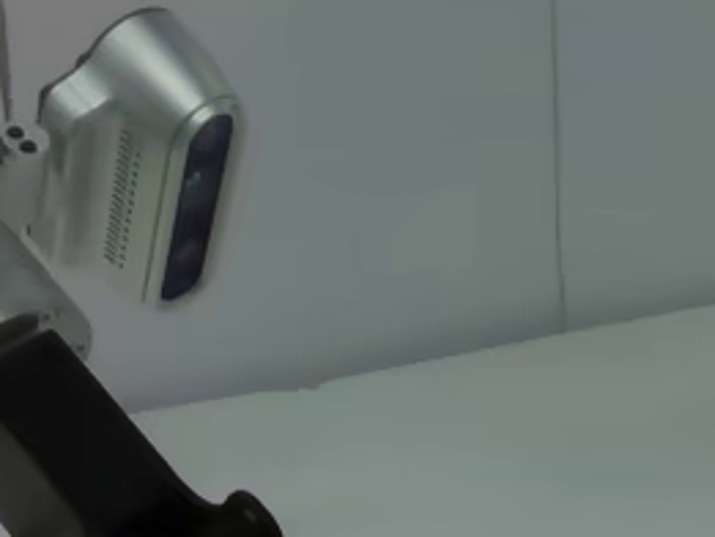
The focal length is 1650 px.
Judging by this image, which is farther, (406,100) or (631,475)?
(406,100)

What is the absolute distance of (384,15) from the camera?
104.5 cm

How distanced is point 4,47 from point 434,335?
0.34 m

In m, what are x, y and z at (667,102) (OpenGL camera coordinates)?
(0.222, 0.119, -1.177)

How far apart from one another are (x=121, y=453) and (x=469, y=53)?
72.5cm

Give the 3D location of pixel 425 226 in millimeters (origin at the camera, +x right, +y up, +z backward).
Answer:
(44, 28, -1081)

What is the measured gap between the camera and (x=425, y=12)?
41.75 inches

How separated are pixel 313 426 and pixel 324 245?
166 mm

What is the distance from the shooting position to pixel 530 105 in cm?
111.3

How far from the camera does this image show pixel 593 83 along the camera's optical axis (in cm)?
113.9

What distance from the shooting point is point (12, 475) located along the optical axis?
399 mm

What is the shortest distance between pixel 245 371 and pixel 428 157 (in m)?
0.18

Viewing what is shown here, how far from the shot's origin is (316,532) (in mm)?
719

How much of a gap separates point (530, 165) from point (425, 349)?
14.5cm

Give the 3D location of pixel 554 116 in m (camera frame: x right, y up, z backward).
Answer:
(0.135, 0.104, -1.125)

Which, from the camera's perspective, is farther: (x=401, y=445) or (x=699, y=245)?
(x=699, y=245)

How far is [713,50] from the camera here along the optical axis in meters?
1.19

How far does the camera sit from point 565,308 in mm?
1150

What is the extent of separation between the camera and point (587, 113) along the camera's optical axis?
1.14m

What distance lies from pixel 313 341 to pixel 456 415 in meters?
0.16
